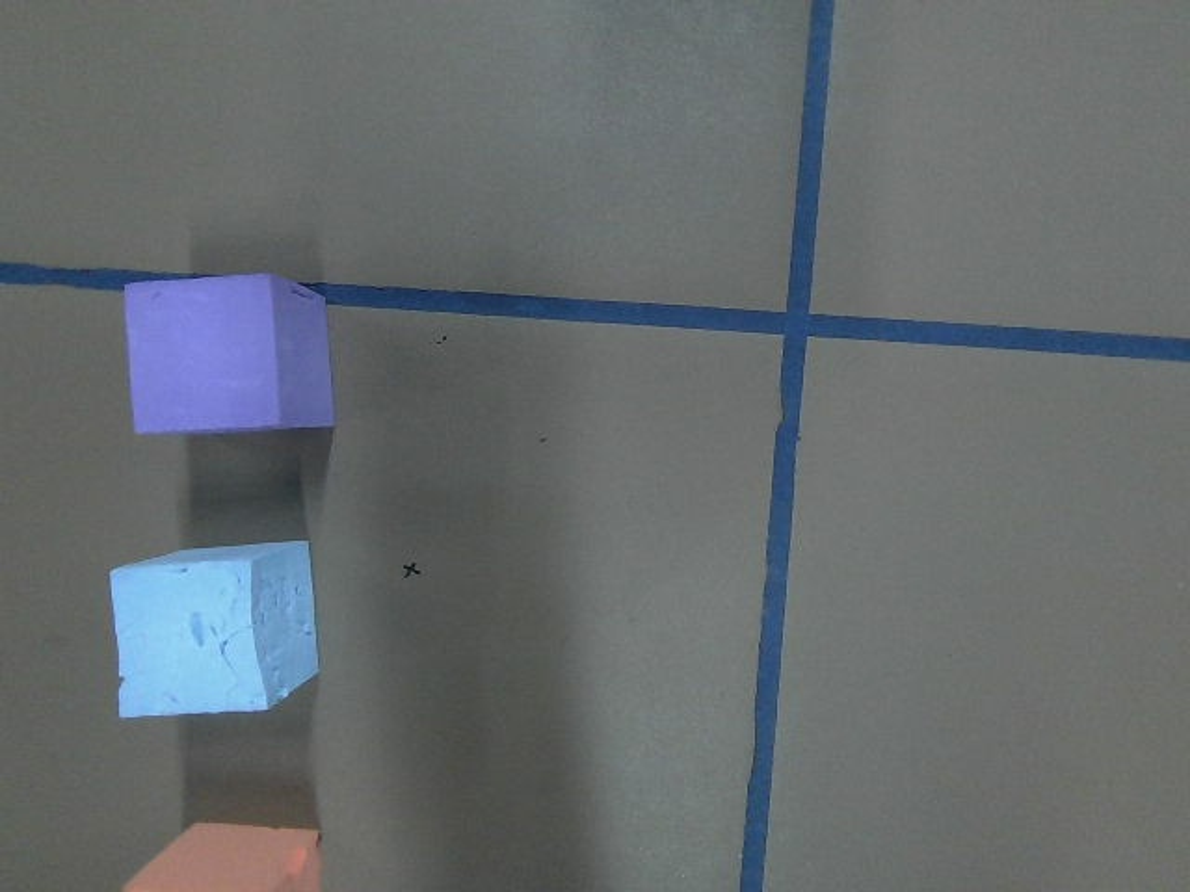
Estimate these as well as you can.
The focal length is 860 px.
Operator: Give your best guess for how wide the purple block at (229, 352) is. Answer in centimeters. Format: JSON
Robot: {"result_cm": 8}
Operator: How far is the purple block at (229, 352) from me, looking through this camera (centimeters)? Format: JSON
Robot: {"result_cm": 33}
